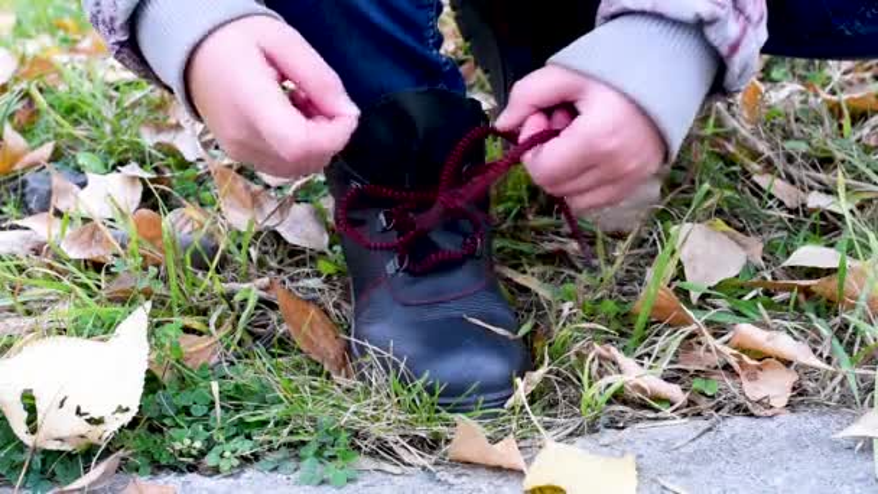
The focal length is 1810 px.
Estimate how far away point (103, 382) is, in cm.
86.1
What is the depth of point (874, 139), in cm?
115.5
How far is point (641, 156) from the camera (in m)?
0.84
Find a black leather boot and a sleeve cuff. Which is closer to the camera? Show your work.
Black leather boot: at (442, 295), depth ≈ 96.0 cm
Sleeve cuff: at (650, 68), depth ≈ 82.8 cm
Comparison: 82.8 < 96.0
Closer: sleeve cuff
